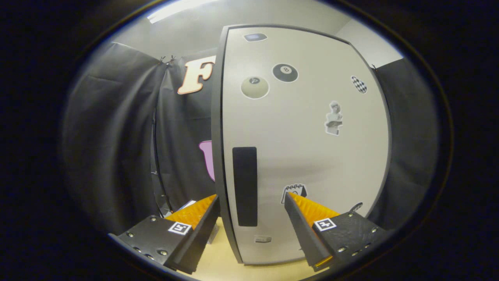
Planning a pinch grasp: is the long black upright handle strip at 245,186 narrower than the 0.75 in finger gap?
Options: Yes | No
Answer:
No
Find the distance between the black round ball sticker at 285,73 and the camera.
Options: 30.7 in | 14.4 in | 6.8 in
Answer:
6.8 in
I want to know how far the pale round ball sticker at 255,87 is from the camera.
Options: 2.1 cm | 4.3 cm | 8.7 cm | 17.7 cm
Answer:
17.7 cm
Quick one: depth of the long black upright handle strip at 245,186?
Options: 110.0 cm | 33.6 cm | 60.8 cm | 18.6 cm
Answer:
18.6 cm
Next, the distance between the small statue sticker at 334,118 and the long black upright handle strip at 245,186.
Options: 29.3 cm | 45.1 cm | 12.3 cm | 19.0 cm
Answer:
19.0 cm
